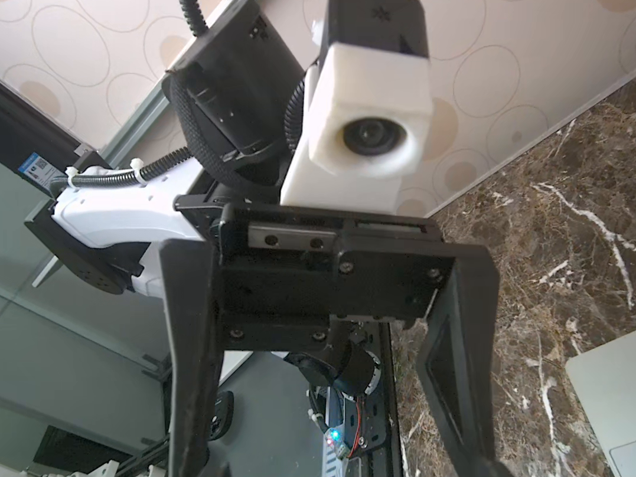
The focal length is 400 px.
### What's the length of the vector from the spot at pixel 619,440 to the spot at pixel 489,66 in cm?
50.0 cm

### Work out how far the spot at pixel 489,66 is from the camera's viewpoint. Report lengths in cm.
59.8 cm

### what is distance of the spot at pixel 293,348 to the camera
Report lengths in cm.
19.8 cm

